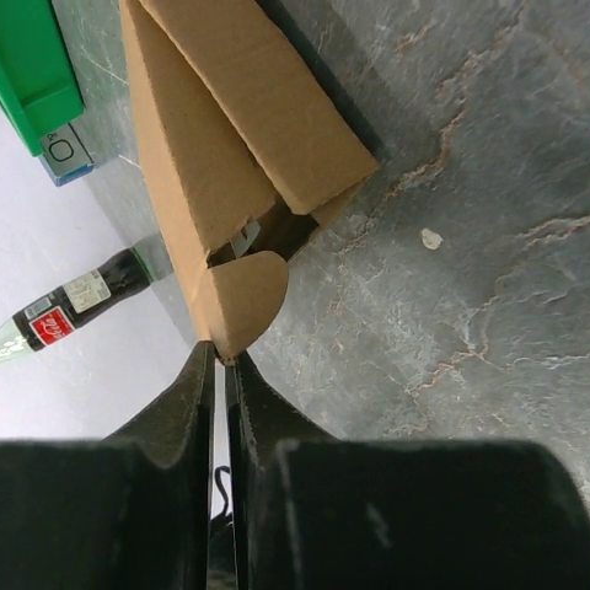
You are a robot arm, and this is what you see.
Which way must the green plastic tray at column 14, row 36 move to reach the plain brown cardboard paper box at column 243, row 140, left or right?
right
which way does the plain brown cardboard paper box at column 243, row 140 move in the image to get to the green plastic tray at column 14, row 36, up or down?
up
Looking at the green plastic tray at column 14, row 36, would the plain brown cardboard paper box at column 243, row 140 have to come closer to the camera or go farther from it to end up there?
farther
